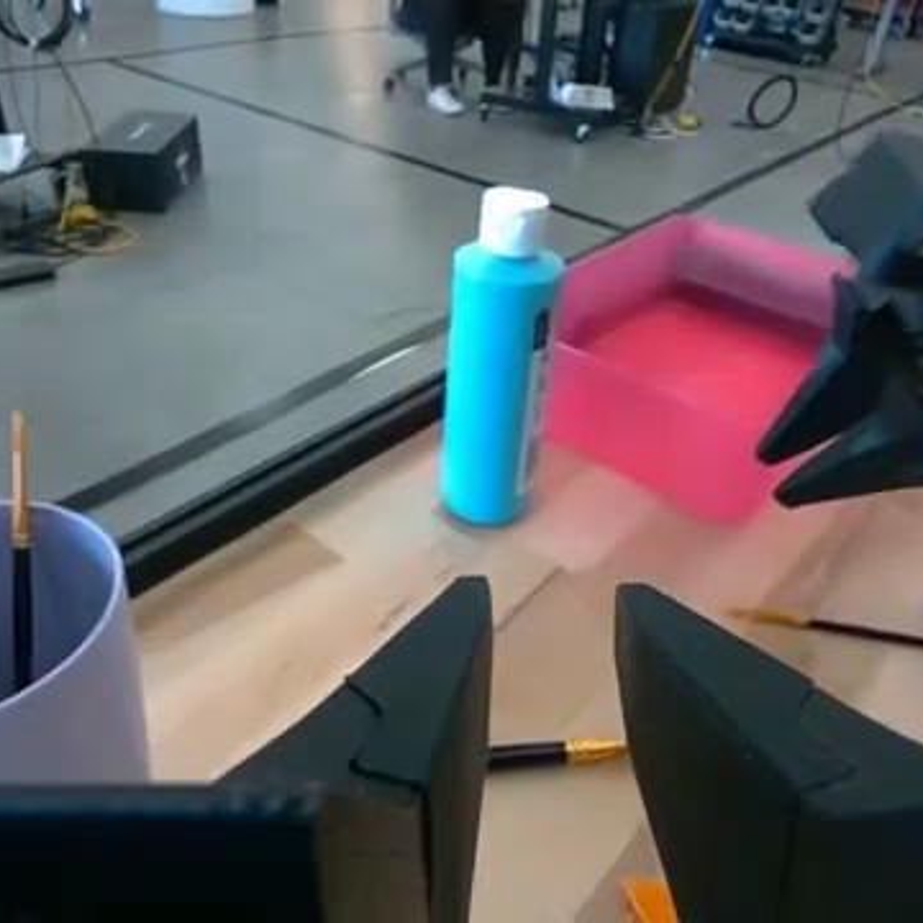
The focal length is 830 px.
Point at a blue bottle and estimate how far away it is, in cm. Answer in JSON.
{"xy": [508, 270], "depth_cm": 35.3}
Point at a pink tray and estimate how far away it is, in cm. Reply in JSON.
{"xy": [696, 306], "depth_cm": 65.0}
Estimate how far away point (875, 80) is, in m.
5.174
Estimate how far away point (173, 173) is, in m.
2.978
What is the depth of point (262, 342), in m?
2.262
